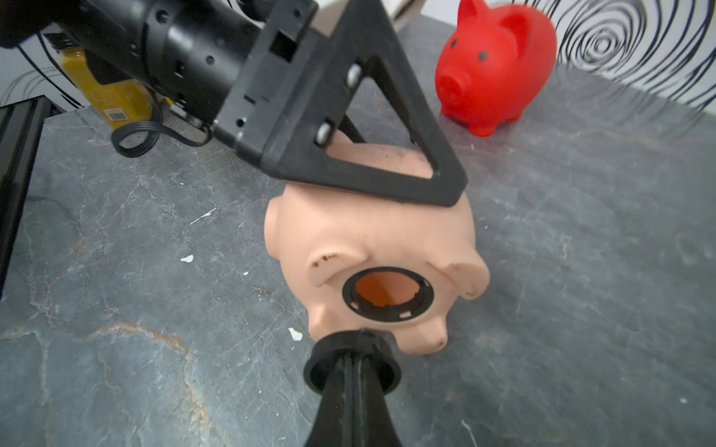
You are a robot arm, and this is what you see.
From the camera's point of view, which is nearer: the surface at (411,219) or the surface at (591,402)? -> Should be the surface at (411,219).
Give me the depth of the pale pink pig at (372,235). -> 10.1 cm, roughly.
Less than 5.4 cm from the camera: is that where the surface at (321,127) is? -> No.
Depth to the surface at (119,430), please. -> That's 14.6 cm.
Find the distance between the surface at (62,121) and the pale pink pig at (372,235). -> Somewhere around 51.6 cm.
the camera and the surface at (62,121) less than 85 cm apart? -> Yes.
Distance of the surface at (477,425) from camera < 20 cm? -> Yes.
